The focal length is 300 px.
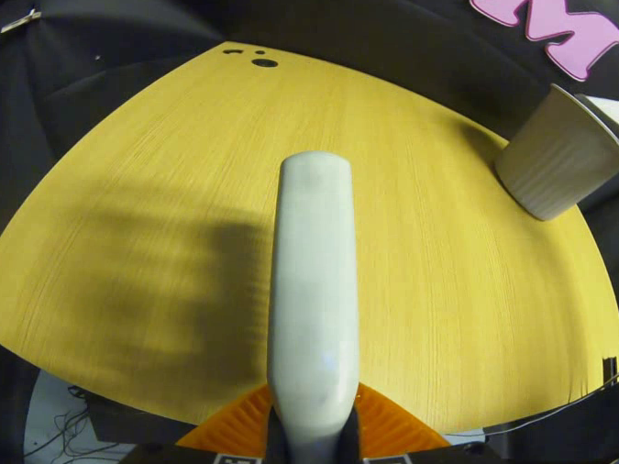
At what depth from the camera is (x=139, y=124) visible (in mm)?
320

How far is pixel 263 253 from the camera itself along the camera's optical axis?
0.256 metres

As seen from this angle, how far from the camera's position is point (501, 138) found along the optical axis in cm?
63.8

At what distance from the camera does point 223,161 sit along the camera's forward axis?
0.314 meters

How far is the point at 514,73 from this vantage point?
45.2 centimetres

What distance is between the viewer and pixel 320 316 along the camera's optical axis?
10.8 cm

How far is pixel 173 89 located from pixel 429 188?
1.405 feet

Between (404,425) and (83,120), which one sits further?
(83,120)

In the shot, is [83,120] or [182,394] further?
[83,120]

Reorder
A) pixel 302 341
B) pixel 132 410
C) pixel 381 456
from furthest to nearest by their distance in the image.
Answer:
pixel 132 410 → pixel 302 341 → pixel 381 456

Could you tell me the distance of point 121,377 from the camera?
15.7 centimetres

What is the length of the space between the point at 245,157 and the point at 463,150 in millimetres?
415

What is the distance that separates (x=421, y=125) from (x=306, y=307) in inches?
20.42

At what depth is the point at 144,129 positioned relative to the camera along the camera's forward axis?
0.315 metres

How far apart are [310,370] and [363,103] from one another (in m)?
0.514

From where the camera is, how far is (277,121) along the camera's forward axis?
0.383 meters

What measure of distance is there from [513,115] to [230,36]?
71.6 centimetres

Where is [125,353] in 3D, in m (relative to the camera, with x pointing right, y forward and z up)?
(-0.139, 0.170, -0.100)

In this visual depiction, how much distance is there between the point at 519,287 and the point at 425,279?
0.169 m

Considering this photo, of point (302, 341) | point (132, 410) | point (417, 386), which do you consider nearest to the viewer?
point (302, 341)

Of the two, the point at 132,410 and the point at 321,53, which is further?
the point at 321,53

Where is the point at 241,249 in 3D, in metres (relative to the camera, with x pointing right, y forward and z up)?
(-0.060, 0.253, -0.017)

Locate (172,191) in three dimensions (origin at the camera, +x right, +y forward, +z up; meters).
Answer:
(-0.138, 0.273, 0.049)
